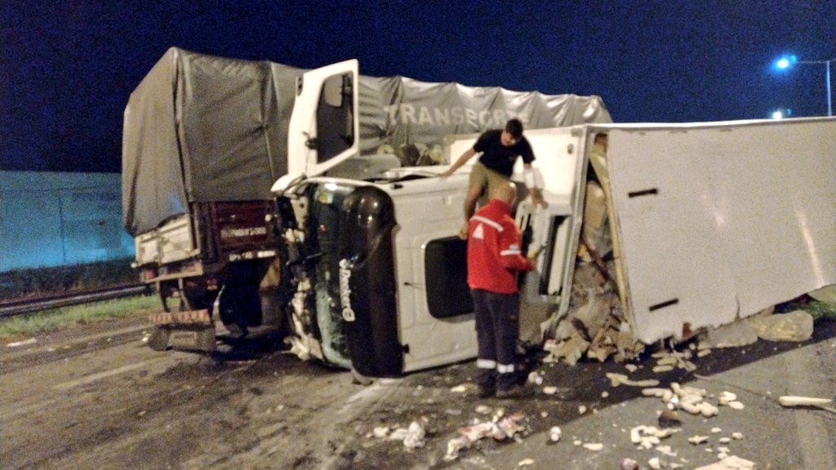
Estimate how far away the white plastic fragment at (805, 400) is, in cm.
399.4
